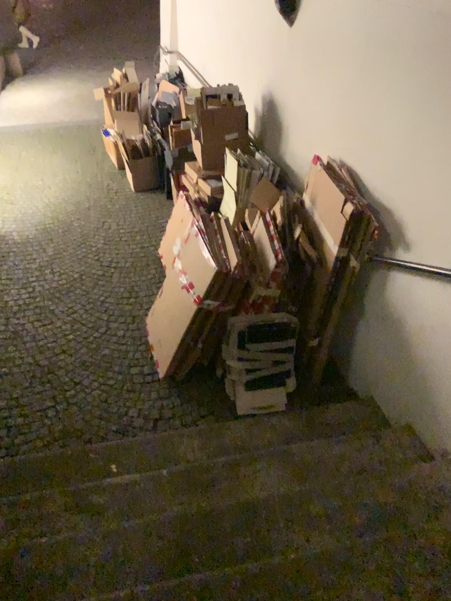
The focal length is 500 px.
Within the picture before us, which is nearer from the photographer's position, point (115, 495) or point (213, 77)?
point (115, 495)

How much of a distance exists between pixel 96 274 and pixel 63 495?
215cm

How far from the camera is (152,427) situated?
281 centimetres

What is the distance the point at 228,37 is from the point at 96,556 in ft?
13.3

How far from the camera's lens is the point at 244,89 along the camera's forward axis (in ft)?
13.2

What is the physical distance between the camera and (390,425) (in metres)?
2.61

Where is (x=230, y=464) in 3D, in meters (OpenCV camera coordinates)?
(0.03, 0.80, 2.34)

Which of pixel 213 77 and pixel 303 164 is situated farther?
pixel 213 77

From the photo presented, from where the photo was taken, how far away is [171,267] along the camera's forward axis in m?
3.49

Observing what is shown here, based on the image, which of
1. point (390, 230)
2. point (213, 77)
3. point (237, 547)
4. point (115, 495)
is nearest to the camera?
point (237, 547)

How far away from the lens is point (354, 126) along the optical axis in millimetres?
2545

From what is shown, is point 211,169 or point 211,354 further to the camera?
point 211,169

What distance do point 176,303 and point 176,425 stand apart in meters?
0.76

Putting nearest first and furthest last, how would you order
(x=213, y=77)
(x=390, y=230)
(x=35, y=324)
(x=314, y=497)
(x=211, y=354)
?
(x=314, y=497), (x=390, y=230), (x=211, y=354), (x=35, y=324), (x=213, y=77)

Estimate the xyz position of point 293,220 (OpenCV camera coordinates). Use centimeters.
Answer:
(41, -43, 294)

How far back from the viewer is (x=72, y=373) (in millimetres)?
3197

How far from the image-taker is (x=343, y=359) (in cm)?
313

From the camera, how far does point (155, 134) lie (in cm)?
496

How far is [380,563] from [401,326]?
1094mm

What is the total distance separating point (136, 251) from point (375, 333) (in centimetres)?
241

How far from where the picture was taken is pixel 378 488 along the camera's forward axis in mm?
2078

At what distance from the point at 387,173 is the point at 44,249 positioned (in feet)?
10.2

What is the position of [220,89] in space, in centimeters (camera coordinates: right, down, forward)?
(-3, -160, 390)
